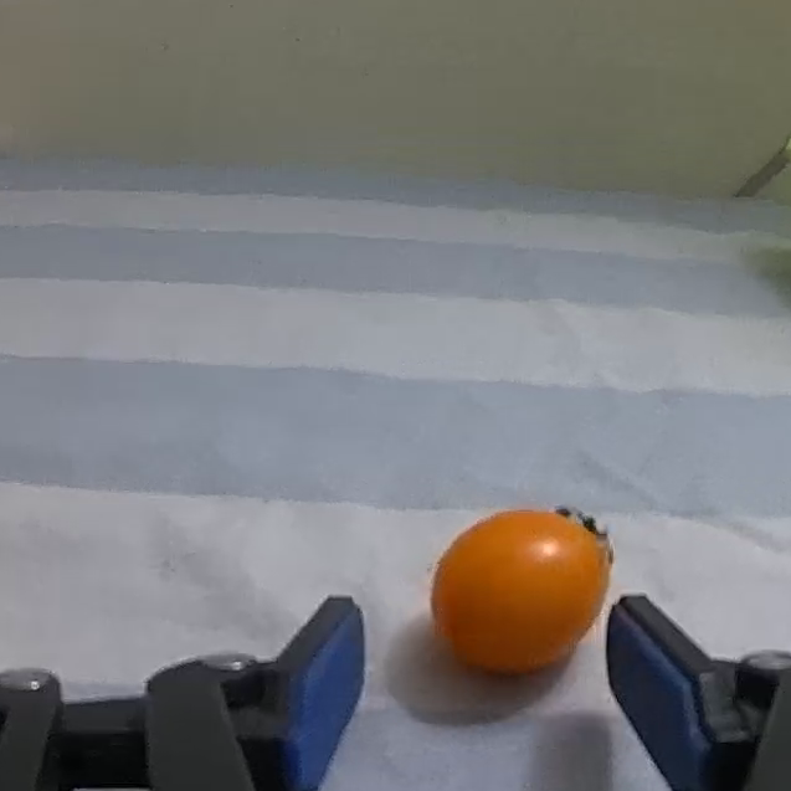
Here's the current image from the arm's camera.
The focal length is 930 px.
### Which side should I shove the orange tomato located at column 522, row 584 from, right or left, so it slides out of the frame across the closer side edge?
left

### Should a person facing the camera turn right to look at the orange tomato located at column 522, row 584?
no

